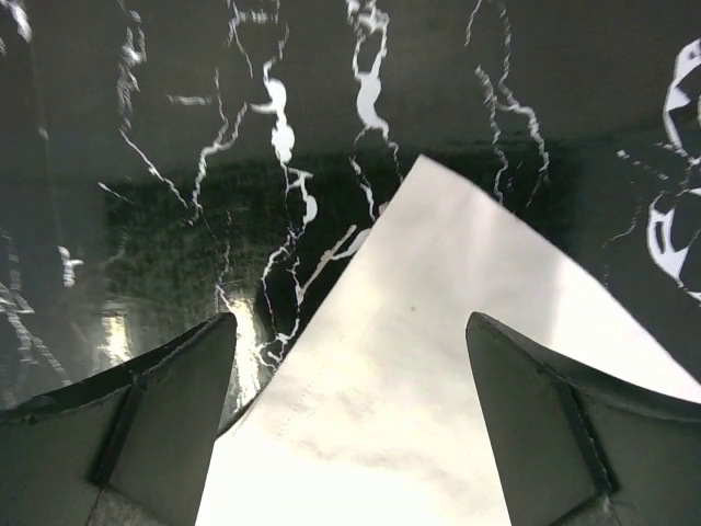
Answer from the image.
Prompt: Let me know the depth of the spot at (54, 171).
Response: 165 mm

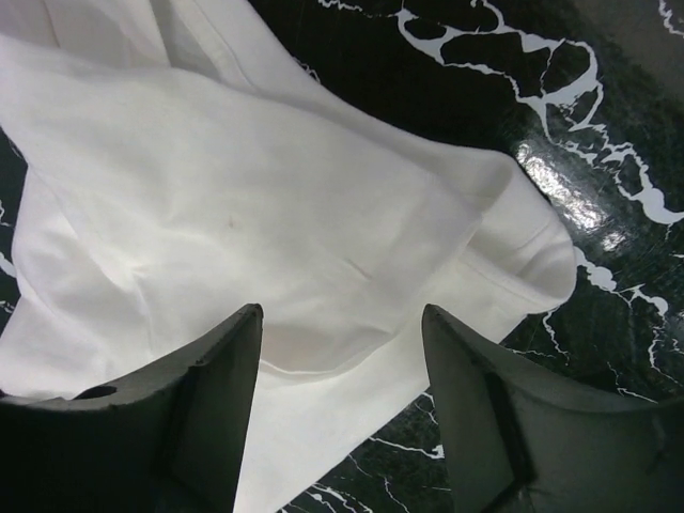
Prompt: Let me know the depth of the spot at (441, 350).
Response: 119 mm

